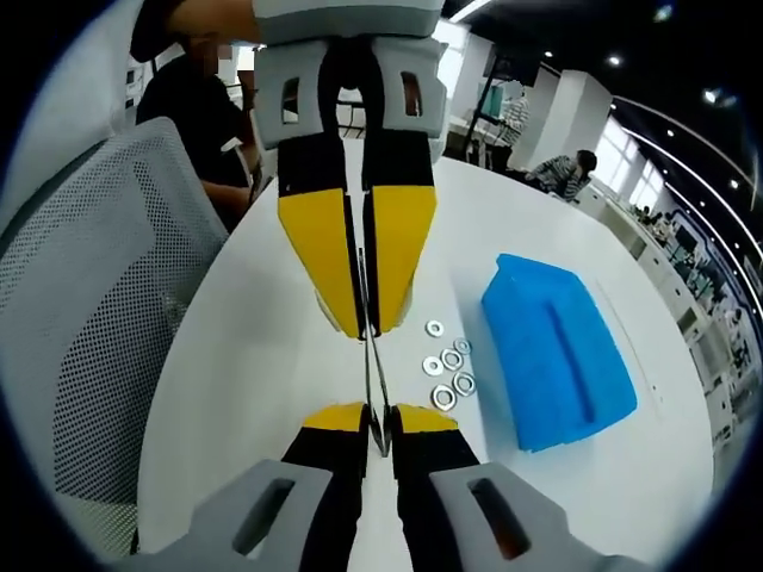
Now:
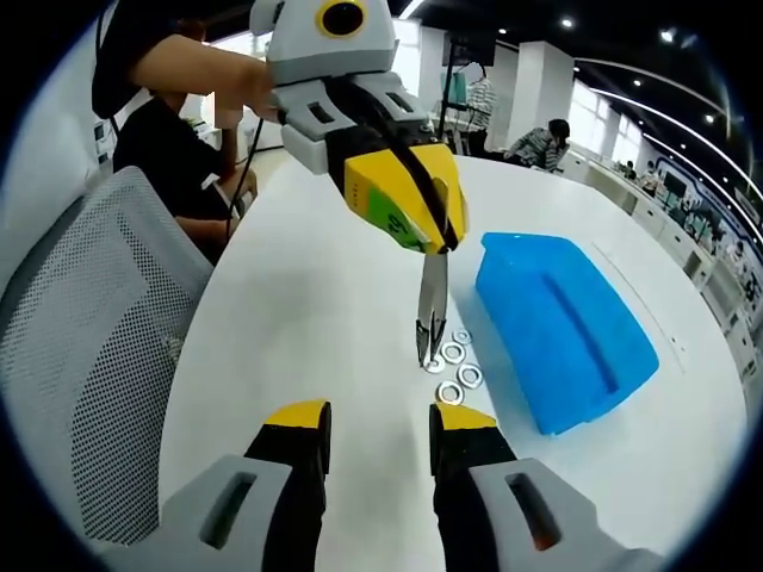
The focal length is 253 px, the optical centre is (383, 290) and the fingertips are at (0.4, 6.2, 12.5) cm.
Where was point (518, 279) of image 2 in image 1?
[522, 302]
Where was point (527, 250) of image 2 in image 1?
[536, 277]
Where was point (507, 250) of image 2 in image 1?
[517, 273]
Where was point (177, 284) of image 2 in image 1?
[189, 244]
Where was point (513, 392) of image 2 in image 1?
[501, 406]
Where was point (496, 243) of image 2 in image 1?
[509, 265]
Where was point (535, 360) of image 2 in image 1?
[526, 380]
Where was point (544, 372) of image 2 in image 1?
[533, 392]
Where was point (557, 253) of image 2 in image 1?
[562, 284]
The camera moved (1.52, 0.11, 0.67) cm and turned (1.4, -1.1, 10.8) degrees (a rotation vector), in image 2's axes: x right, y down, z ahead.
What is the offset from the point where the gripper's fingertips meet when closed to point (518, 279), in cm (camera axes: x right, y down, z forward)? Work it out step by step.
In image 1: (522, 302)
Lens distortion: too large to triangulate
Estimated depth: about 16.1 cm
Right of the camera: about 9.6 cm
Down from the camera: about -0.8 cm
Offset = (right, down, depth) - fingertips = (9.6, -0.8, 16.1) - (0.4, 6.2, 12.5) = (9.2, -7.0, 3.6) cm
Between the fingers? no
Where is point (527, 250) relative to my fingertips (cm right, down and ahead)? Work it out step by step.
In image 1: (536, 277)
Lens distortion: too large to triangulate
Estimated depth: about 21.6 cm
Right of the camera: about 14.1 cm
Down from the camera: about -3.9 cm
Offset = (right, down, depth) - fingertips = (14.1, -3.9, 21.6) - (0.4, 6.2, 12.5) = (13.7, -10.1, 9.1) cm
Between the fingers? no
